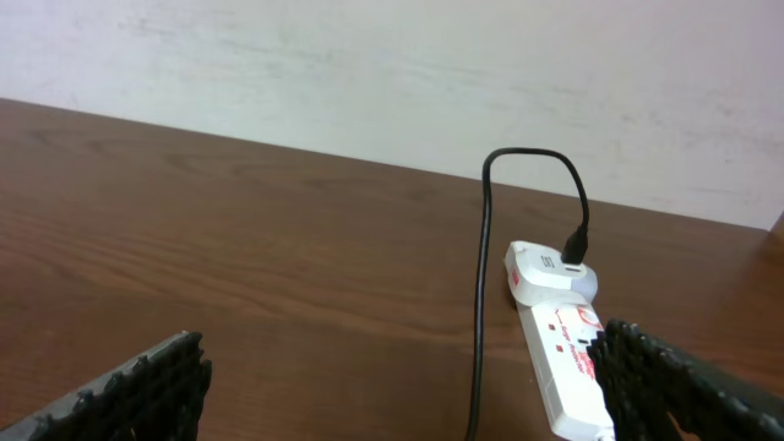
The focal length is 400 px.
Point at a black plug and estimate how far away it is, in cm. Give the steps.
Position in the image: (576, 246)
Endpoints: (569, 263), (584, 227)
Size in the image = √((584 - 569)² + (263 - 227)²) = 39 px
Physical size ≈ 3.4 cm
Depth = focal length · physical size / size in the image = 400 · 3.4 / 39 = 34.9 cm
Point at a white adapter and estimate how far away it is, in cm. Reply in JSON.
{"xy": [554, 287], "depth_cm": 32.8}
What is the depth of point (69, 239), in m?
0.37
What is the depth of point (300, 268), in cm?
37.7
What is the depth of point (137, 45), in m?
0.57
